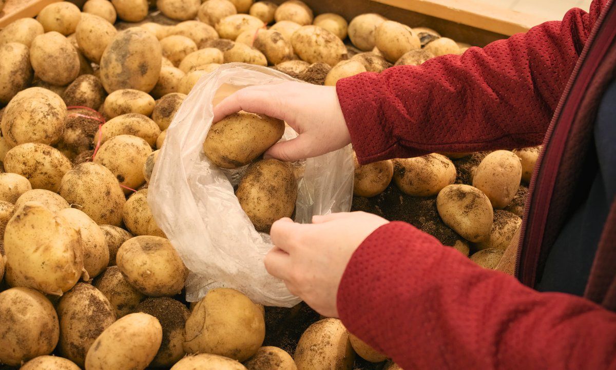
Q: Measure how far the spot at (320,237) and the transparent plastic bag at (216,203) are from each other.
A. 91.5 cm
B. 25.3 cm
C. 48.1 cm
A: B.
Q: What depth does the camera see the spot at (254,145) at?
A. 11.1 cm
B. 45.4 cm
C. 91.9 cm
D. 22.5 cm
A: C.
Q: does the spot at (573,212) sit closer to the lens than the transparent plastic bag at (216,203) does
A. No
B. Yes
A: B.
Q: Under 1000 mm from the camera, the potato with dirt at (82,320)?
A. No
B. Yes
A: B.
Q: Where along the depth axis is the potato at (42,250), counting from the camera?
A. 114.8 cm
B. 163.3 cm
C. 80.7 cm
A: C.
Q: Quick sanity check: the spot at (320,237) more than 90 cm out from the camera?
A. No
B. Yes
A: A.
